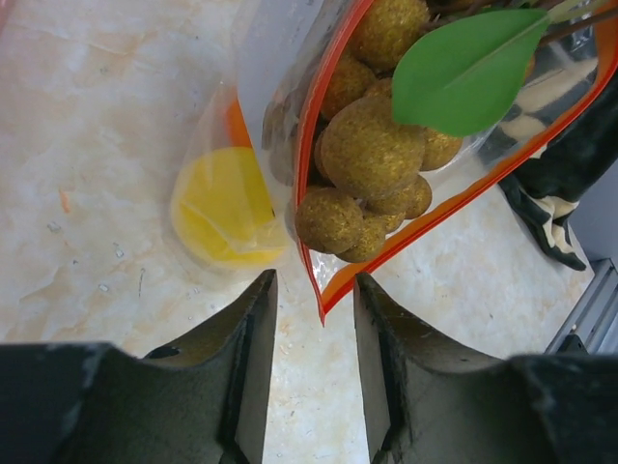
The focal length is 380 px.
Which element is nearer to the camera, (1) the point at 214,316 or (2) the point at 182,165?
(1) the point at 214,316

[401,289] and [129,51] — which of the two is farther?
[401,289]

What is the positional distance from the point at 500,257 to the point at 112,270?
428mm

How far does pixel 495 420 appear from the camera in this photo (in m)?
0.039

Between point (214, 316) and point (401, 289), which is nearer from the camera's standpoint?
point (214, 316)

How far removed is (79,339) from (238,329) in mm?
185

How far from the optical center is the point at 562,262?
1.699 ft

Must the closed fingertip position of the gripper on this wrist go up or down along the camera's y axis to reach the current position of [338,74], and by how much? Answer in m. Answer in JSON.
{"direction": "up", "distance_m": 0.069}

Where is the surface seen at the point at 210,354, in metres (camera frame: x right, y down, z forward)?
(-0.020, 0.023, 0.072)

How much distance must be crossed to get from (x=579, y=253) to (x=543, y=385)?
671 millimetres

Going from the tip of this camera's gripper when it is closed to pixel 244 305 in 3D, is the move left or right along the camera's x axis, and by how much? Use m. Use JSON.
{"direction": "left", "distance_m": 0.020}

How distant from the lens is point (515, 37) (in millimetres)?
83

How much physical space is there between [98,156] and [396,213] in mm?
217

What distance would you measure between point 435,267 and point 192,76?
296 mm

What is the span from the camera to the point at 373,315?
3.87 inches

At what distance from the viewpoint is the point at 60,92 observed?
9.93 inches

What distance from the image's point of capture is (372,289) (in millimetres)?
120

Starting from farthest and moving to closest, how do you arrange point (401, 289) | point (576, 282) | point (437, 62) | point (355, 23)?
point (576, 282), point (401, 289), point (355, 23), point (437, 62)

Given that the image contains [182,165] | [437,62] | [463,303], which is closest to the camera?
[437,62]

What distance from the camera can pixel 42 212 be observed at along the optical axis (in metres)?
0.229

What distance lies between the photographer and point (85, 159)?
0.249 meters

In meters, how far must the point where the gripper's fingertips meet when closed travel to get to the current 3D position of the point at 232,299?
0.144

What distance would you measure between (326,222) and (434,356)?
0.054 m

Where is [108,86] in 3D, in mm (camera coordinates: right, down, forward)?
(-149, -105, 270)

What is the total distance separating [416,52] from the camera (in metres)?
0.080

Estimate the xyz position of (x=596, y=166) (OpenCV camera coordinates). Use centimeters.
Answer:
(33.7, -7.8, 44.5)

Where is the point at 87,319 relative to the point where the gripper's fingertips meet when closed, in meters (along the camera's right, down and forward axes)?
(-0.138, 0.033, 0.077)
